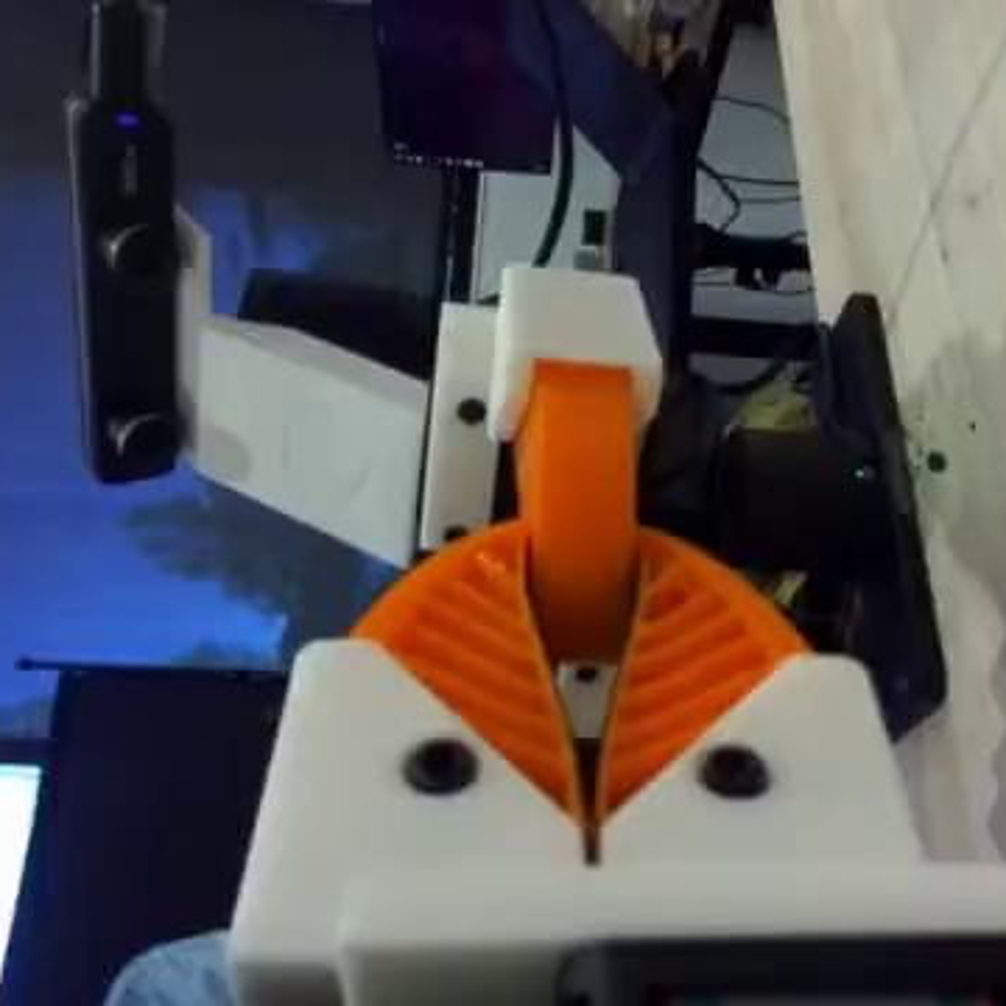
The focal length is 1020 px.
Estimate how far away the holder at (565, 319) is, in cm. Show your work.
Actual size: about 3.3 cm
Edges: (493, 353), (658, 353)
Size in pixels = 658 - 493 = 165 px
Distance = focal length * actual size / size in pixels = 1020 * 3.3 / 165 = 20.4 cm
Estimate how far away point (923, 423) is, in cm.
41.8
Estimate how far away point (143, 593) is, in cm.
243.5
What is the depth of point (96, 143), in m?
0.300
